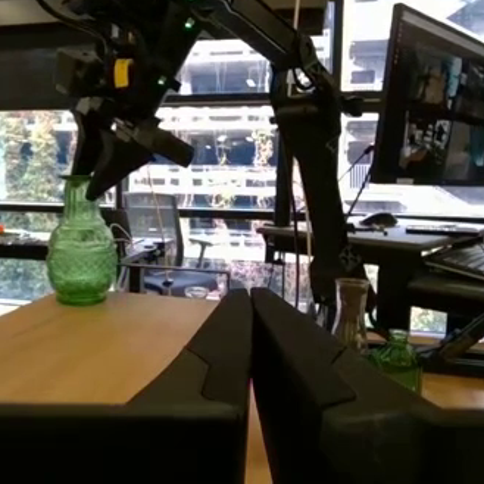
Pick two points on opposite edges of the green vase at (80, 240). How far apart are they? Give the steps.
True size ~ 6.4 cm
Edge pixels: (50, 240), (114, 240)
Apparent size = 114 - 50 = 64 px
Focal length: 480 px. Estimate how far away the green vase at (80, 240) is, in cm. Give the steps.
Depth = focal length * true size / apparent size = 480 * 6.4 / 64 = 48.0 cm
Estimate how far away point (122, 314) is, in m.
0.463
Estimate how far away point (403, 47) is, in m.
0.934
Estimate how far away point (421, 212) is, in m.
2.968
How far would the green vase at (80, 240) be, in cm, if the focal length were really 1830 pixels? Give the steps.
Depth = focal length * true size / apparent size = 1830 * 6.4 / 64 = 183.0 cm
